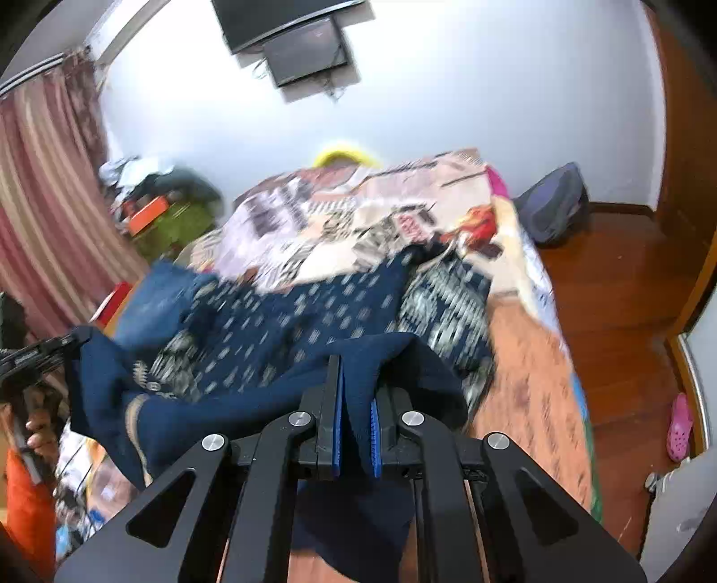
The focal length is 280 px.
how much further is point column 245, row 108 than point column 462, row 282 from the cam
In metres, please. -> 0.91 m
Say the depth of point column 306, row 427. In metres, please. -> 0.07 m
Compute the norm of the vector from point column 244, row 277 to point column 462, row 282. In metres, please. -> 0.50 m
I'm trying to figure out if point column 293, row 130 or point column 244, row 277 is closer to the camera. Which? -> point column 244, row 277
What's the camera depth reading for point column 394, row 156 (metres)? -> 1.31 m
Compute the depth of point column 322, row 134 in camera coordinates. In metres, please. -> 1.29 m
Work out how far point column 394, row 156 is from point column 322, row 134. In metres, please. -> 0.40 m
